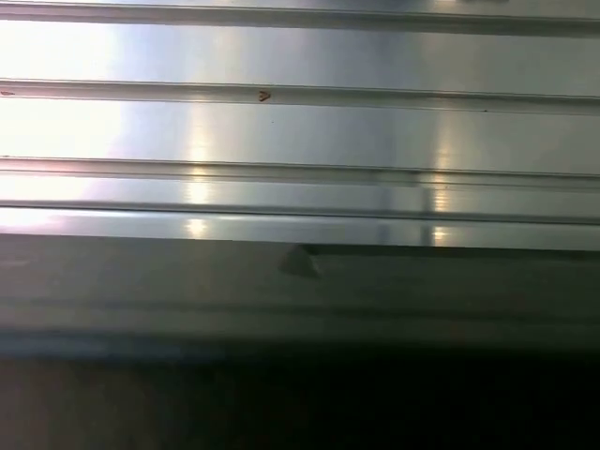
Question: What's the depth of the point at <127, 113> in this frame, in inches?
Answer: About 7.6 inches

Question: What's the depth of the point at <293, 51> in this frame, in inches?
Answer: About 7.4 inches

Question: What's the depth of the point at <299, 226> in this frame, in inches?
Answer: About 8.6 inches

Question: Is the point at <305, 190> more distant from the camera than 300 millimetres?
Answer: No

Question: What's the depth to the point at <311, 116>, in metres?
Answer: About 0.198 metres

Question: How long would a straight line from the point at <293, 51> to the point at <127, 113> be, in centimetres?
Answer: About 9.2 centimetres

